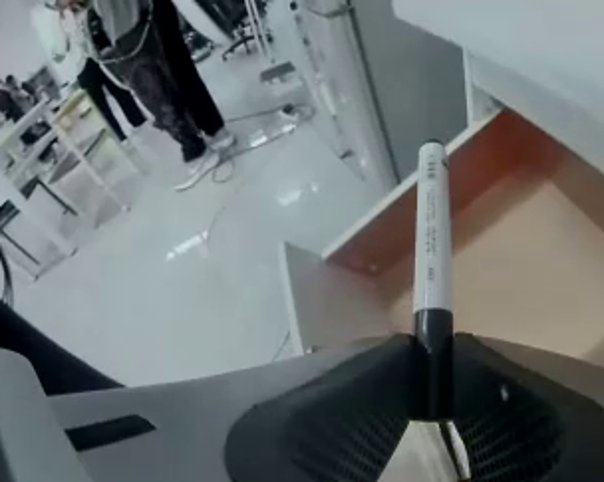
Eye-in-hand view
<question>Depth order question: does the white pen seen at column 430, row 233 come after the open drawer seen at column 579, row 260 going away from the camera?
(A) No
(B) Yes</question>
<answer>(A) No</answer>
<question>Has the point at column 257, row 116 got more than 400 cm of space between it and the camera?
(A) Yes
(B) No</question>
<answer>(B) No</answer>
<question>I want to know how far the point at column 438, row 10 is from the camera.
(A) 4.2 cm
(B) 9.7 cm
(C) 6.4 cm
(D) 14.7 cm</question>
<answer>(D) 14.7 cm</answer>
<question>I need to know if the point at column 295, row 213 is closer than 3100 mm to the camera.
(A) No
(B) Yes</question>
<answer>(B) Yes</answer>
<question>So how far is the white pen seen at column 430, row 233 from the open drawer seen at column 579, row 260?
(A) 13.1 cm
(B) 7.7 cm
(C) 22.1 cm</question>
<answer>(C) 22.1 cm</answer>
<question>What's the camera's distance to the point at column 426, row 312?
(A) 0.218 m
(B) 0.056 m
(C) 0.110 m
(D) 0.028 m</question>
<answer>(C) 0.110 m</answer>
